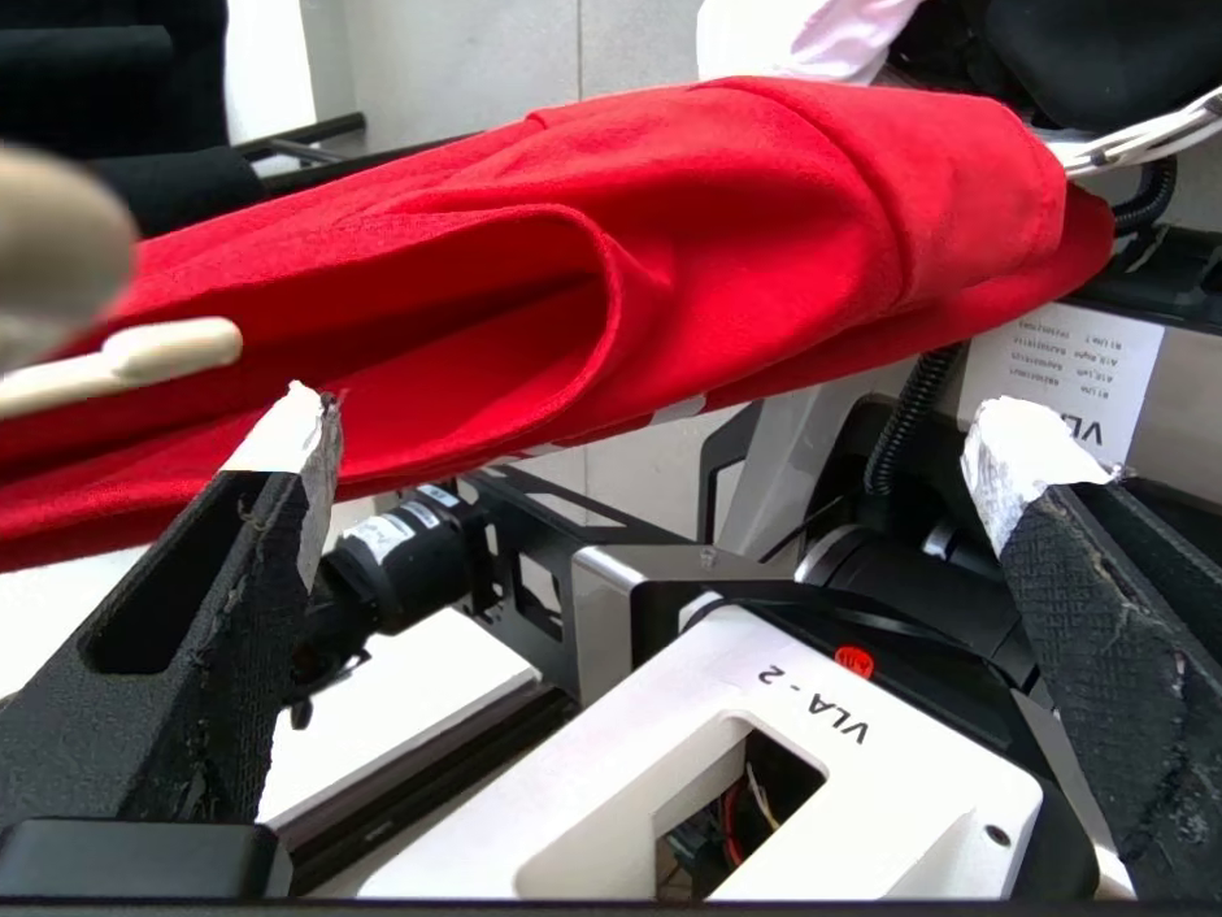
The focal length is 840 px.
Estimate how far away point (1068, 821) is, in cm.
34.2
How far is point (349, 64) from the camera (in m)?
1.463
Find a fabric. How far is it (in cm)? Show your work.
Position in the image: (796, 29)
Edge pixels: (698, 33), (899, 33)
Size in the image = 899 - 698 = 201 px
True size ≈ 11.5 cm
Distance from the camera = focal length * true size / size in the image = 840 * 11.5 / 201 = 48.1 cm
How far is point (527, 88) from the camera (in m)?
1.172
